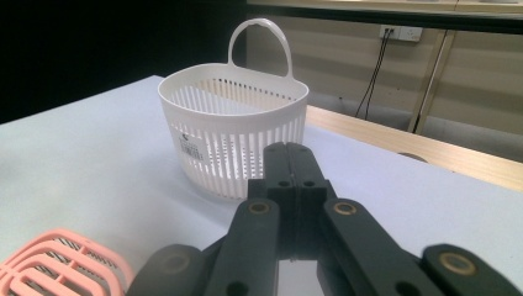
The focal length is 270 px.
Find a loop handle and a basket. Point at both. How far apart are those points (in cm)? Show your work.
Loop handle: pixel (262, 21), depth ≈ 27.0 cm
Basket: pixel (234, 107), depth ≈ 34.5 cm
Difference in the image plane ≈ 8.4 cm
Depth difference = 34.5 - 27.0 = 7.5 cm
Straight-line distance = √(difference in the image plane² + depth difference²) = √(8.4² + 7.5²) = 11.3 cm
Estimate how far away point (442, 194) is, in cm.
26.9
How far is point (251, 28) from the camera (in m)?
1.67
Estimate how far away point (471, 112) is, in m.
1.20
